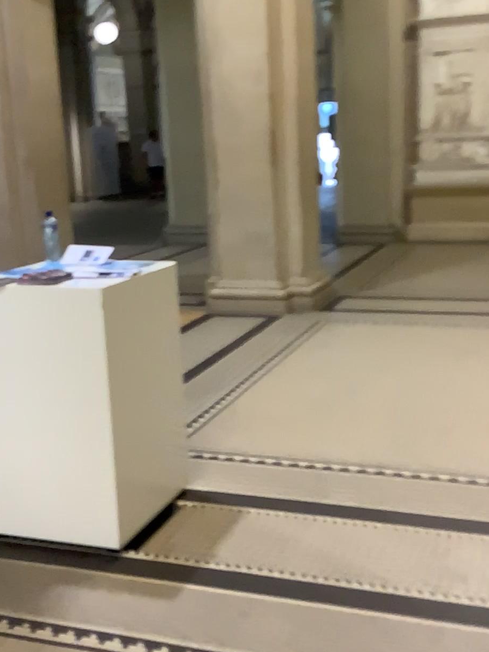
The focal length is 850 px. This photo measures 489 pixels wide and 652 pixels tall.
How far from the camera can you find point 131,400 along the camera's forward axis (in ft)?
10.4

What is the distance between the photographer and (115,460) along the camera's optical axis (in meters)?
3.09

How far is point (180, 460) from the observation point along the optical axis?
366 cm

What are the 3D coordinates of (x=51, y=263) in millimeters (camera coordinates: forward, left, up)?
(3318, 748, 243)

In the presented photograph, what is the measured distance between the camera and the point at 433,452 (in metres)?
3.94

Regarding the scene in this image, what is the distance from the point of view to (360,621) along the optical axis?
8.70ft

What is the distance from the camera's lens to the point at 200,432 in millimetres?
4381

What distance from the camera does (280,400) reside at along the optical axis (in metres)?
4.81

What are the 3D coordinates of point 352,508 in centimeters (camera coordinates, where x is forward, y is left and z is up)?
(342, -43, -73)

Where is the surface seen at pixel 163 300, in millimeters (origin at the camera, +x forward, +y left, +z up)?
(3299, 311, 102)

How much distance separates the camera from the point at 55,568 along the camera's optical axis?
308cm

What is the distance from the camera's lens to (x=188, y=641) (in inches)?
102
